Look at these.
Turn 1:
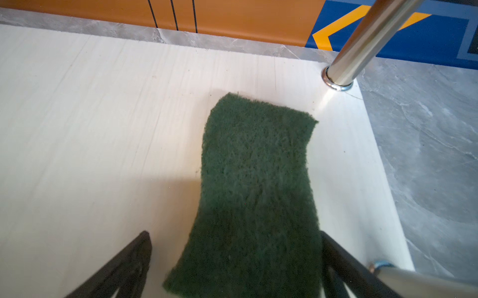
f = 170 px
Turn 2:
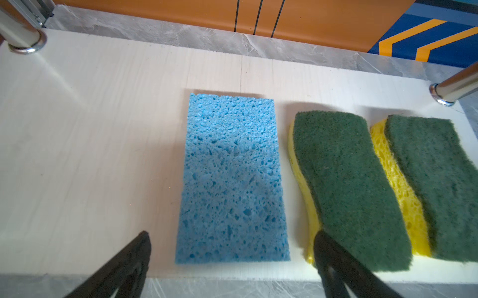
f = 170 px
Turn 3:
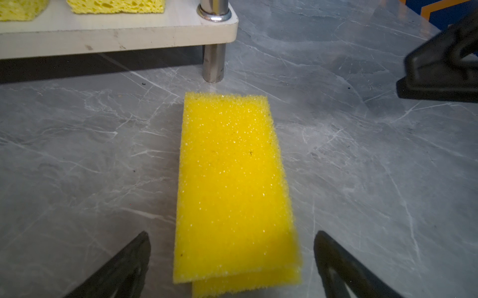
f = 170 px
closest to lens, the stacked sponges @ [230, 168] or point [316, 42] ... the stacked sponges @ [230, 168]
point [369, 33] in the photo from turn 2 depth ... 31cm
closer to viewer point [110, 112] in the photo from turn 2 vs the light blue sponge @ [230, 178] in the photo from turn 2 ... the light blue sponge @ [230, 178] in the photo from turn 2
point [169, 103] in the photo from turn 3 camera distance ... 18cm
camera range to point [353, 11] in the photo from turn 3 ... 37cm
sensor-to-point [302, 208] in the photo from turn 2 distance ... 14cm
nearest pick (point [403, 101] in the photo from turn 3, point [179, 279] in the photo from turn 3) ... point [179, 279] in the photo from turn 3
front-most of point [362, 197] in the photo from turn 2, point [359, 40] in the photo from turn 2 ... point [362, 197] in the photo from turn 2
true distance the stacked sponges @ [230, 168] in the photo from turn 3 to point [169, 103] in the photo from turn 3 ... 11cm
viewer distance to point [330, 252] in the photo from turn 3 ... 8cm
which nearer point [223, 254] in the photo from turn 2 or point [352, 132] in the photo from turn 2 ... point [223, 254] in the photo from turn 2
